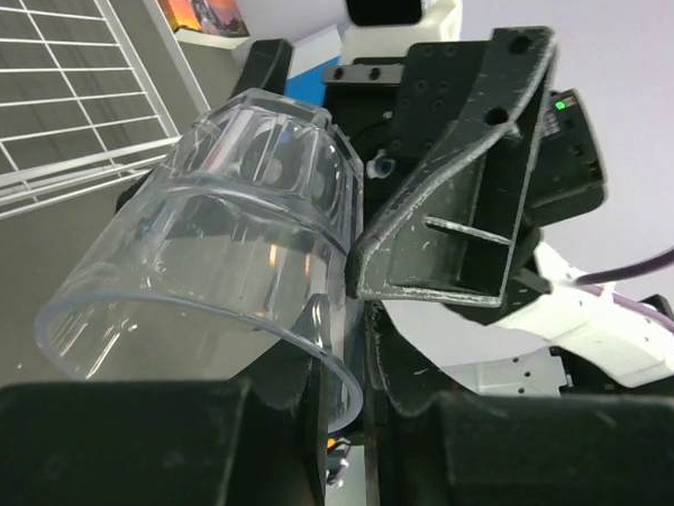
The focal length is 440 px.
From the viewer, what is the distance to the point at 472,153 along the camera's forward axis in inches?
5.33

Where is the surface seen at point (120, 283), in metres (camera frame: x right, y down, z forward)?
(-0.045, 0.006, 0.091)

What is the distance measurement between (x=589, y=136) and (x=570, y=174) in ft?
0.068

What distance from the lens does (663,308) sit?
40.4 centimetres

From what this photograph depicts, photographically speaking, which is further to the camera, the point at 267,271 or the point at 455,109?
the point at 455,109

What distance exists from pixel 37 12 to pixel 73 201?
19.3cm

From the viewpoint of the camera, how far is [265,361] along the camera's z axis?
0.296ft

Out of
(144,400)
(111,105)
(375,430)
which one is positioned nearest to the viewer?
(144,400)

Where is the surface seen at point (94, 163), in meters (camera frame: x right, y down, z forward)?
(-0.245, -0.091, 0.444)

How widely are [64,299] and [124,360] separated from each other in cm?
4.2

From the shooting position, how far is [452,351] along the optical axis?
2.823ft

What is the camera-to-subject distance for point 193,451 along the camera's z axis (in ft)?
0.104

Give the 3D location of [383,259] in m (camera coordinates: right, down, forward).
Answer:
(0.012, 0.002, 0.113)

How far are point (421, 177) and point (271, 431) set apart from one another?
9.7 cm

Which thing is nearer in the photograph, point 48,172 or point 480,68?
point 480,68

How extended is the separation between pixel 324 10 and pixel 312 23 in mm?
26

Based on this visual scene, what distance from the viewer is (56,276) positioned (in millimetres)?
382

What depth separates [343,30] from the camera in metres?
0.666

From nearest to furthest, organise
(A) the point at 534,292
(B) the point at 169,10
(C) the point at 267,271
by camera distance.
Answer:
(C) the point at 267,271 < (A) the point at 534,292 < (B) the point at 169,10

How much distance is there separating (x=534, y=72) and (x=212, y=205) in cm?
11.7

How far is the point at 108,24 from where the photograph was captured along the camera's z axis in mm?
505

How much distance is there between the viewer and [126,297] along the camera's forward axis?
0.089 m

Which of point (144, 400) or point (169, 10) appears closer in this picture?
point (144, 400)
